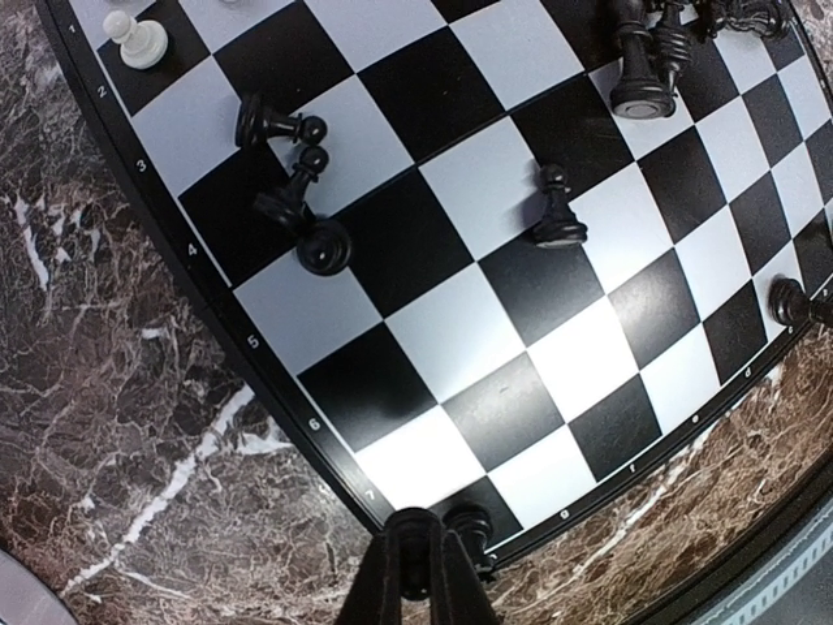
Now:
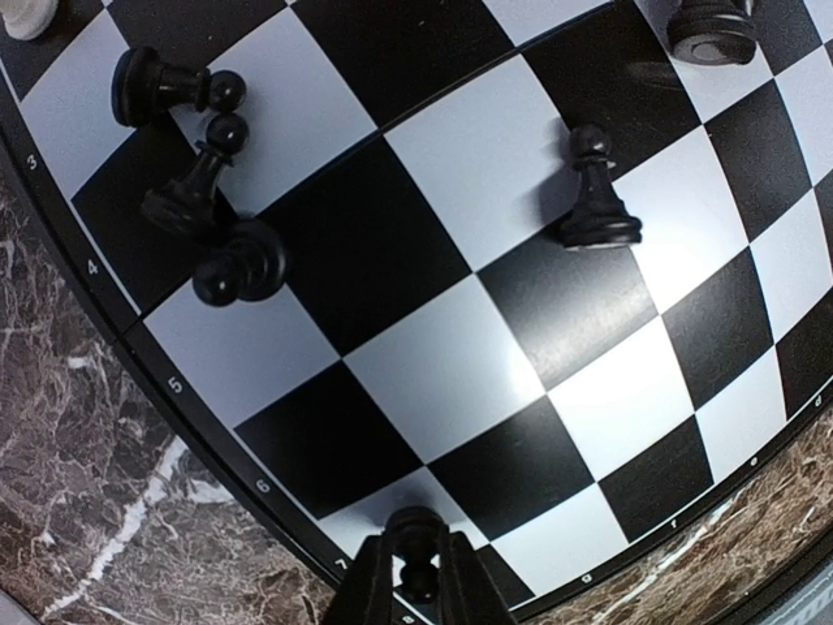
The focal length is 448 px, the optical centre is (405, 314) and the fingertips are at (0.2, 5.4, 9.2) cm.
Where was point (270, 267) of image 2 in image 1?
[342, 252]
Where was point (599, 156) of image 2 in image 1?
[559, 184]
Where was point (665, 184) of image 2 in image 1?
[607, 203]
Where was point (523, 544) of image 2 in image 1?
[513, 476]
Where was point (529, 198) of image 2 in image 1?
[513, 212]
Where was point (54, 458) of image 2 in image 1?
[111, 422]
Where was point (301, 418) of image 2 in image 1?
[350, 367]
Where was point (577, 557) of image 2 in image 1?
[555, 492]
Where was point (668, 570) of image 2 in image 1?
[635, 526]
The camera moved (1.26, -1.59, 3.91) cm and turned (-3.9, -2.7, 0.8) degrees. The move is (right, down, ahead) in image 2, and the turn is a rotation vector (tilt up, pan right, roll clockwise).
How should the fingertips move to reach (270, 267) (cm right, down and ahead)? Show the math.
In image 1: (342, 252)
Lens distortion: small
Corrected for the turn = (342, 252) rotated by (3.9, 2.7, -0.8) degrees = (362, 222)
Shift in x = 362 - 270 = 92 px
Pixels from centre = 362 - 405 = -43 px
Depth = (focal length · move right - pixels from centre · move ahead) / shift = (448 · 1.26 - (-43) · 3.91) / 92 = (564.48 - (-168.13)) / 92 = 732.61 / 92 = 8.0 cm
Right of the camera = (x - centre x) · depth / focal length = (270 - 405) · 8.0 / 448 = -2.4 cm
Down from the camera = (y - centre y) · depth / focal length = (267 - 314) · 8.0 / 448 = -0.8 cm
From the fingertips = (right, down, depth) - fingertips = (-2.4, -0.8, 8.0) - (0.2, 5.4, 9.2) = (-2.6, -6.2, -1.2) cm
If I closed now, would that point be between the fingertips? no
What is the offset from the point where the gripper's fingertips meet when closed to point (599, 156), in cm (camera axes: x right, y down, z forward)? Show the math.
In image 1: (559, 184)
Lens distortion: too large to triangulate
Depth ≈ 7.4 cm
Right of the camera ≈ 3.6 cm
Down from the camera ≈ -2.9 cm
From the fingertips = (right, down, depth) - fingertips = (3.6, -2.9, 7.4) - (0.2, 5.4, 9.2) = (3.4, -8.3, -1.8) cm
If I closed now, would that point be between the fingertips? no
